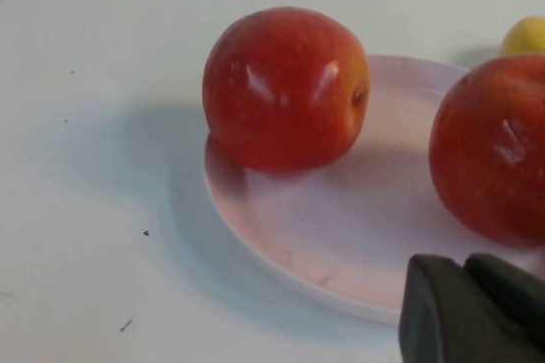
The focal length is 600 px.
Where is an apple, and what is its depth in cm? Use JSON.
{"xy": [488, 127], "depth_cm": 23.4}
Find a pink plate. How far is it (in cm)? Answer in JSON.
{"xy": [337, 229], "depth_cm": 27.6}
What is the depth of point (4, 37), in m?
0.415
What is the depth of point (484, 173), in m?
0.237
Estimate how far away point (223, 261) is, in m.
0.266
